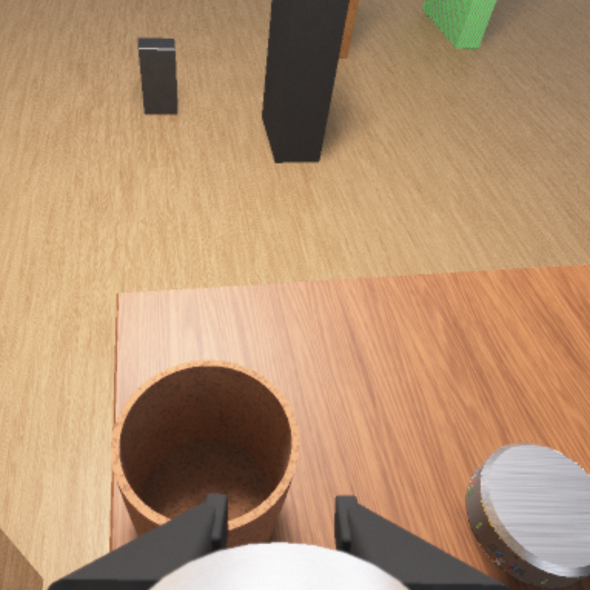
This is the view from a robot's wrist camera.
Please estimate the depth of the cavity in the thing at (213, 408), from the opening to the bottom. About 9 centimeters
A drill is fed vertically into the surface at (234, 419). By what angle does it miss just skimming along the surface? About 2°
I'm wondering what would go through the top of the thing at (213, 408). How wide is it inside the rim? About 9 centimeters
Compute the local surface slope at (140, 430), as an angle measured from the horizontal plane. About 89°
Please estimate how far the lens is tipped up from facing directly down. About 42°
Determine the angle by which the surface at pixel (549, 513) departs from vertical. About 90°
